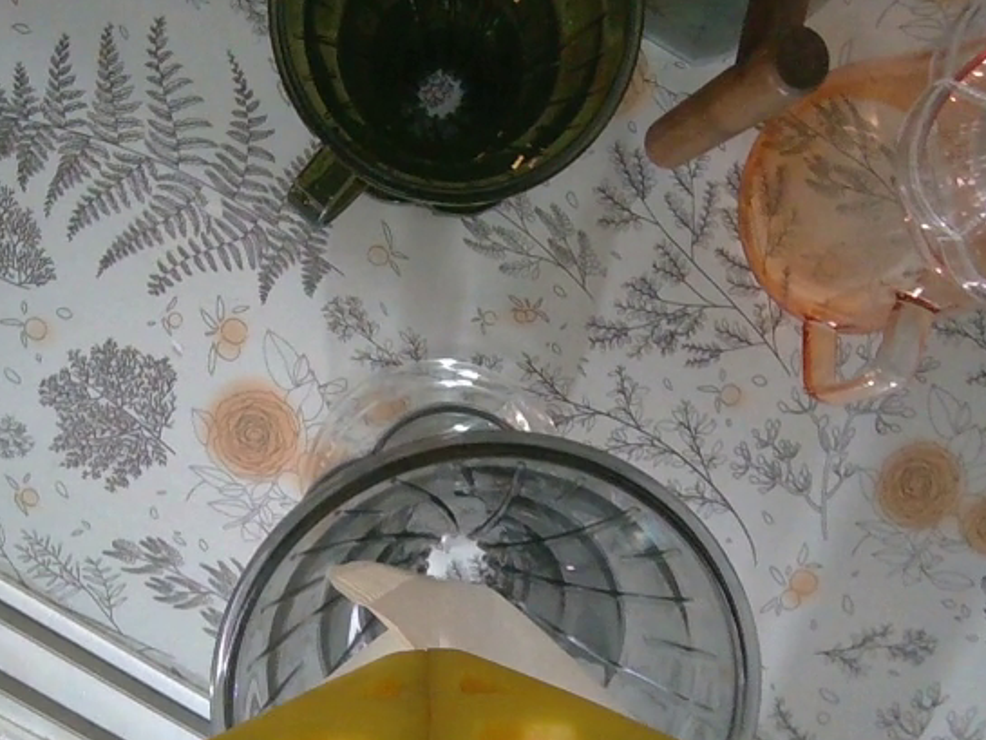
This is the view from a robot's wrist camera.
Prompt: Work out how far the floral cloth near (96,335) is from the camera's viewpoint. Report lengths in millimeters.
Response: 290 millimeters

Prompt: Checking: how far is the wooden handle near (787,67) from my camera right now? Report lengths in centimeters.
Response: 19 centimeters

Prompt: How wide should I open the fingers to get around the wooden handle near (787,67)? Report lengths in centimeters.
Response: 2 centimeters

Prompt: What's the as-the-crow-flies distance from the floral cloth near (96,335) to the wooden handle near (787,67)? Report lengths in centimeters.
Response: 26 centimeters

